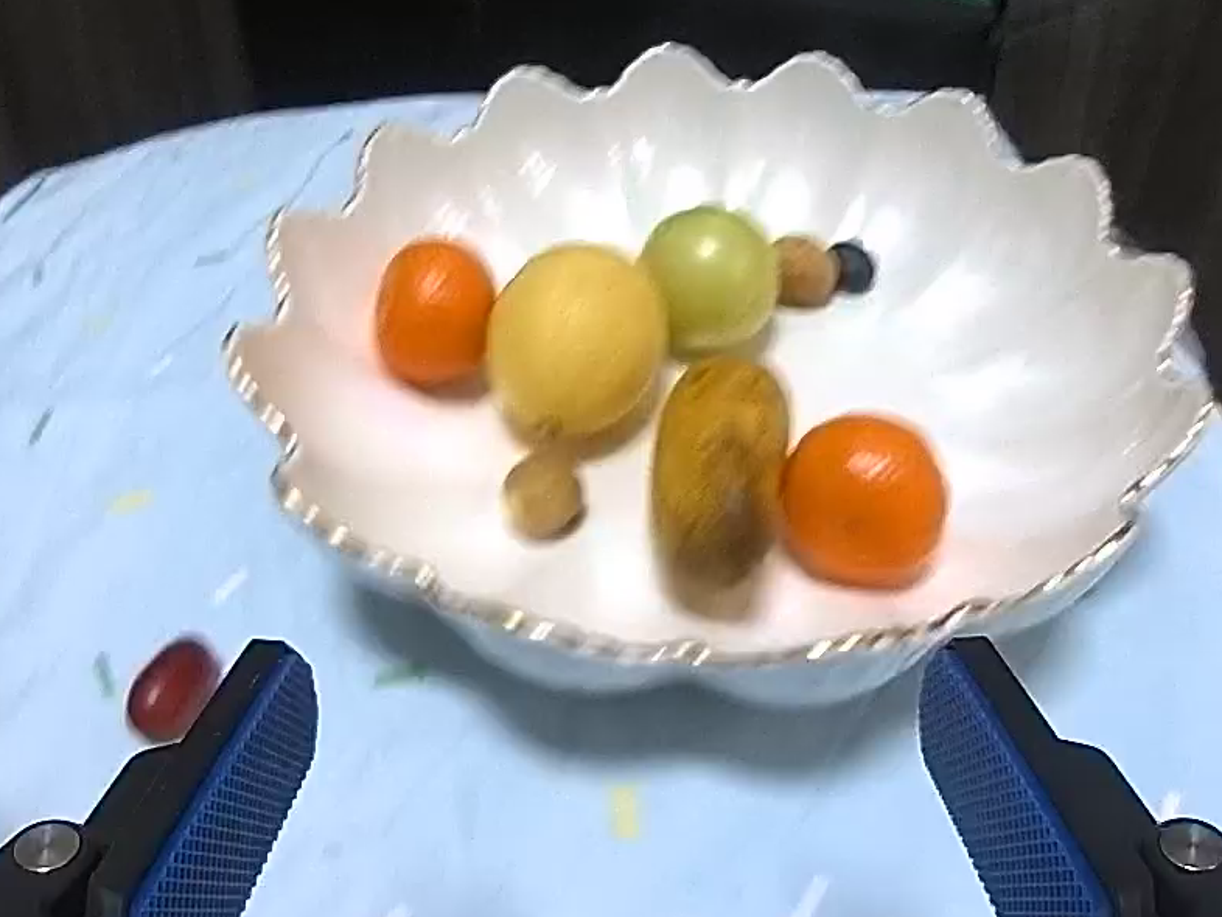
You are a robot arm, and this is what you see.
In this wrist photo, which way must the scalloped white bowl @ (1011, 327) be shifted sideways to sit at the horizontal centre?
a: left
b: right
a
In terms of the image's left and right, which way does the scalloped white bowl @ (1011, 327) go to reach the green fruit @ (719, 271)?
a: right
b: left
b
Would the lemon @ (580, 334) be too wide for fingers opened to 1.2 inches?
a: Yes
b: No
a
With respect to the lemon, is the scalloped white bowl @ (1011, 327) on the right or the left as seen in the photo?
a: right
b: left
a
